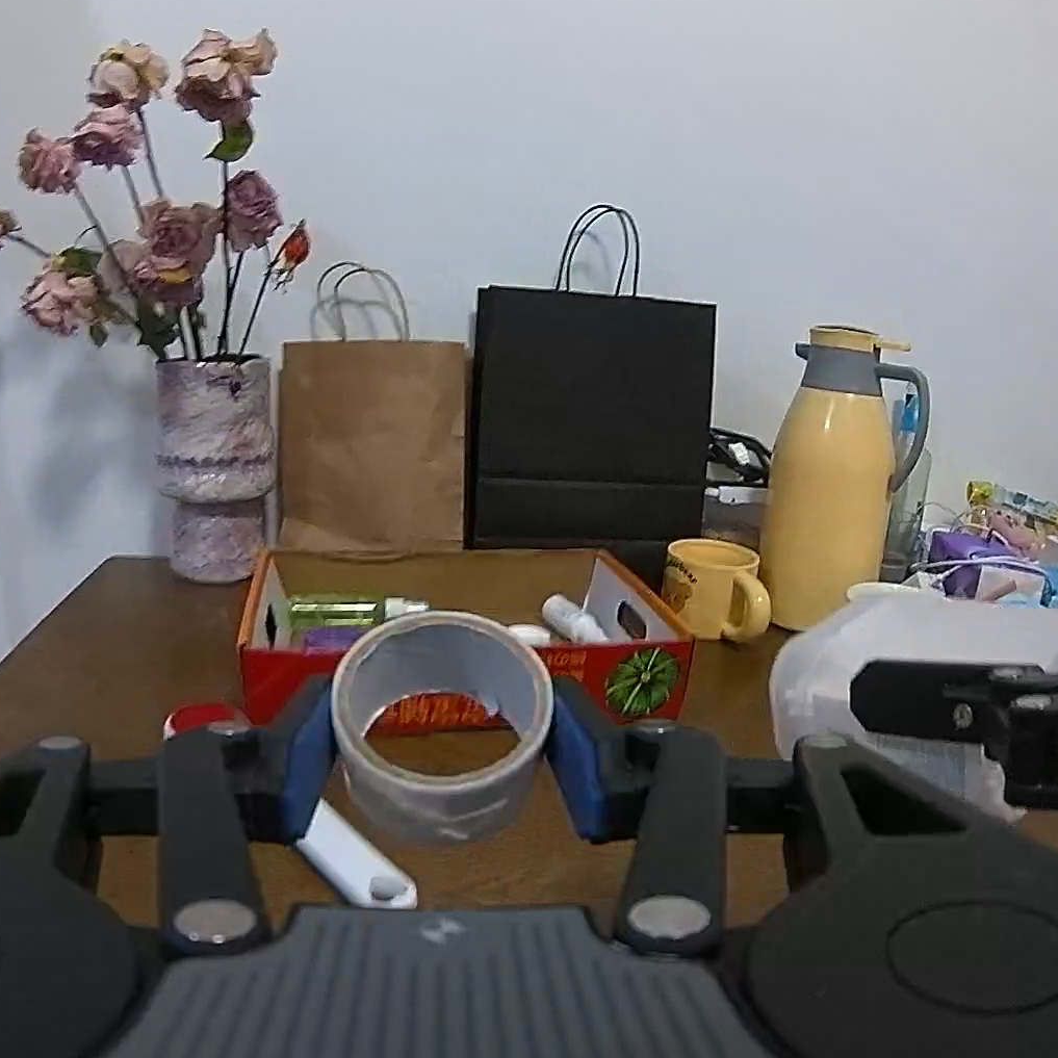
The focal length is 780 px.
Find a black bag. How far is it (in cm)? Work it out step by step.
Position in the image: (591, 424)
Opposite edges: (472, 382), (711, 399)
Apparent size = sqrt((711 - 472)**2 + (399 - 382)**2) = 240 px
True size ~ 25.9 cm
Distance from the camera = focal length * true size / apparent size = 780 * 25.9 / 240 = 84.2 cm
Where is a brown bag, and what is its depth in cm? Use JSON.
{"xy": [371, 444], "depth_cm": 83.9}
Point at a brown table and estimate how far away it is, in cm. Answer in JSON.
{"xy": [55, 662], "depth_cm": 60.1}
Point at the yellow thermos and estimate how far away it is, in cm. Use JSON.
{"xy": [835, 487], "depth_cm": 69.7}
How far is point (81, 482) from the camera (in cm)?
90.0
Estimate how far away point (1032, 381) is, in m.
0.941
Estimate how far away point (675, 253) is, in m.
0.876
